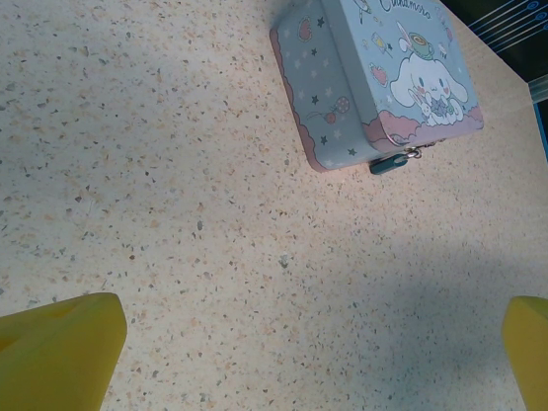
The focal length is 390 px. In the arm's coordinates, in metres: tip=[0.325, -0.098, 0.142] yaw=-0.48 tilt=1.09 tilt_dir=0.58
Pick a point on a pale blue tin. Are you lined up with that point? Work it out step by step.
Pale blue tin: at (406, 64)
Going straight down, the gripper lands at: (125, 325)
Gap right in the image ≈ 0.140 m
Gap up in the image ≈ 0.186 m
Image right, in the arm's axes = (cos(yaw), sin(yaw)) = (cos(-0.48), sin(-0.48)) = (0.887, -0.462)
Image up, in the arm's axes = (-sin(yaw), cos(yaw)) = (0.462, 0.887)
Move = gap right × image right + gap up × image up = 0.140 × (0.887, -0.462) + 0.186 × (0.462, 0.887) = (0.210, 0.100) m
New position = tip + move = (0.325, -0.098) + (0.210, 0.100) = (0.535, 0.002) m
Length of the move = √(0.210² + 0.100²) = 0.233 m
Lined up (within 0.02 m)? 0.233 ≥ 0.02, so no
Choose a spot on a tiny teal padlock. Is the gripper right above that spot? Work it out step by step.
Tiny teal padlock: at (388, 165)
Going straight down, the gripper lands at: (125, 325)
Gap right in the image ≈ 0.189 m
Gap up in the image ≈ 0.138 m
Image right, in the arm's axes = (cos(yaw), sin(yaw)) = (cos(-0.48), sin(-0.48)) = (0.887, -0.462)
Image up, in the arm's axes = (-sin(yaw), cos(yaw)) = (0.462, 0.887)
Move = gap right × image right + gap up × image up = 0.189 × (0.887, -0.462) + 0.138 × (0.462, 0.887) = (0.231, 0.035) m
New position = tip + move = (0.325, -0.098) + (0.231, 0.035) = (0.556, -0.063) m
Length of the move = √(0.231² + 0.035²) = 0.234 m
Lined up (within 0.02 m)? 0.234 ≥ 0.02, so no
